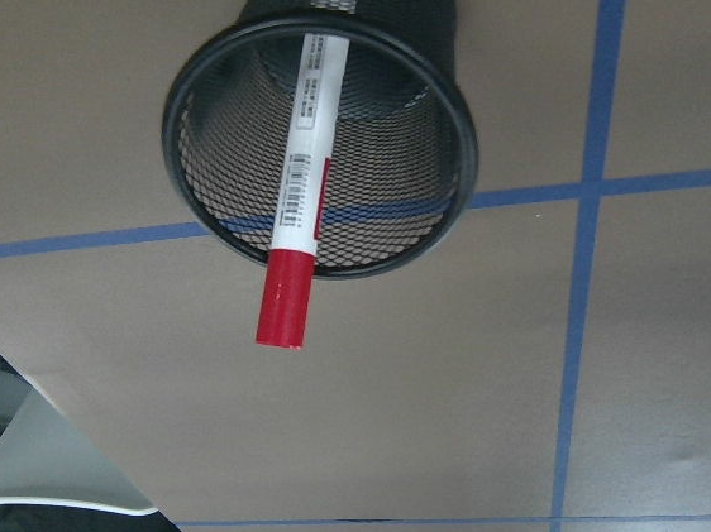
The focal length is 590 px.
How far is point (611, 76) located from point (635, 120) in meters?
0.026

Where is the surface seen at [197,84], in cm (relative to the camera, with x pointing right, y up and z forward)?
(-4.4, 5.1, 16.5)

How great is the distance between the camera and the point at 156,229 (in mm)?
340

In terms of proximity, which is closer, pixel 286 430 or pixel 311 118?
pixel 311 118

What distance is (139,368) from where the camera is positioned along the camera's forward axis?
0.438 m

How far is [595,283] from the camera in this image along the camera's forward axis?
0.335 metres

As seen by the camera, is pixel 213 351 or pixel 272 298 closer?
pixel 272 298

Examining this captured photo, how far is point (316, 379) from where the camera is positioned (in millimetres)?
428

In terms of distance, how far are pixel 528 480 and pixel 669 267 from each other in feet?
0.850

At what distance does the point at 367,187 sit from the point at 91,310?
0.249 metres

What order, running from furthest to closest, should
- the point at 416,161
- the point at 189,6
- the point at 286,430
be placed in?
the point at 286,430
the point at 189,6
the point at 416,161

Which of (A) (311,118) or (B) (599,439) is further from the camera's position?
(B) (599,439)

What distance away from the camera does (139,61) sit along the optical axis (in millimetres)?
269

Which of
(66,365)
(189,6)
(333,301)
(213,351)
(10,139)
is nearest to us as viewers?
(189,6)

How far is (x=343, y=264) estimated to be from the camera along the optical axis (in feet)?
0.712

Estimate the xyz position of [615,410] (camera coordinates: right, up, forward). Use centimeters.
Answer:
(18.8, -10.4, 41.8)

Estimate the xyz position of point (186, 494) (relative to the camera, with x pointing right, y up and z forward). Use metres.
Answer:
(-0.166, -0.226, 0.579)

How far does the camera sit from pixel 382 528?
0.600m

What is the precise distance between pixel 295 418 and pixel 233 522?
0.228 metres

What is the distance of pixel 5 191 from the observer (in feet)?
1.082

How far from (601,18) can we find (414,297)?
0.182 m

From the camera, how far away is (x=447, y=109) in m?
0.155

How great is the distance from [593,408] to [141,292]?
1.062ft
